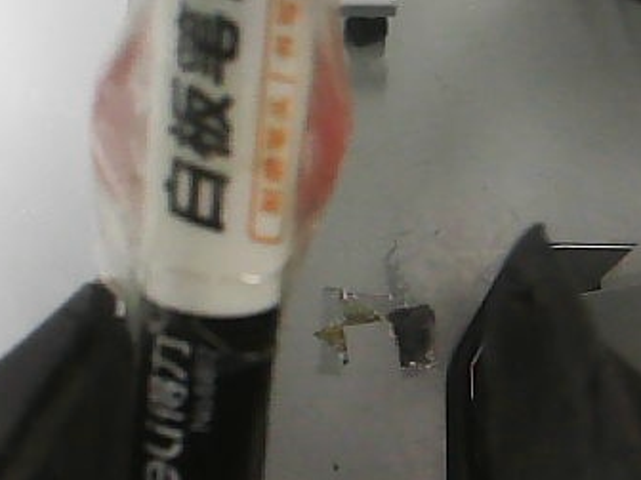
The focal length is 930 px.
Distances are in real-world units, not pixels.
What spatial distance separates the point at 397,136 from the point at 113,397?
1.071m

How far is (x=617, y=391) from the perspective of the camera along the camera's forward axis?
0.308 ft

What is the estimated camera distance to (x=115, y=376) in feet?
0.340

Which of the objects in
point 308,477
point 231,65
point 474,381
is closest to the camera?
point 231,65

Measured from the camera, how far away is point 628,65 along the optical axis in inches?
46.14

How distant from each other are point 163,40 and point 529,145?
3.592ft

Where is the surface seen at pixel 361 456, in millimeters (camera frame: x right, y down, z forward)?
(44, 232, 1049)

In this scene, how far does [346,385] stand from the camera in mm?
1071

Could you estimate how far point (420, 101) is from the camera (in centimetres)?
117.0

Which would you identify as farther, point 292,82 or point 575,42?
point 575,42

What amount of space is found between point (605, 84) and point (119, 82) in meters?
1.146

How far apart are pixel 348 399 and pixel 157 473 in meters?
0.976

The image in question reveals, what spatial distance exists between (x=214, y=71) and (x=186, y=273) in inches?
0.83

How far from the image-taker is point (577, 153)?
114.2cm

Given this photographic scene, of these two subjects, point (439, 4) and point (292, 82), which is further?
point (439, 4)

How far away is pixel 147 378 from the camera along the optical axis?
10.1 centimetres

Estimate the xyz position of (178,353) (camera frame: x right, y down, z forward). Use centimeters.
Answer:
(-1.5, 1.2, 9.9)

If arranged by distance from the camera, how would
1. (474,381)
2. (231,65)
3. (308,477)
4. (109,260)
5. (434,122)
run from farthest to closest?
1. (434,122)
2. (308,477)
3. (474,381)
4. (109,260)
5. (231,65)

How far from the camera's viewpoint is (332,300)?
1100 mm

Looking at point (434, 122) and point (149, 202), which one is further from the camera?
point (434, 122)

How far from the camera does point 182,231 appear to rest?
0.095 meters

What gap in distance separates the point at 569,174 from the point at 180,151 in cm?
109.0

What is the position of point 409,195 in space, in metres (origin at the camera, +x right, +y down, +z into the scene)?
(0.108, -0.054, 1.134)
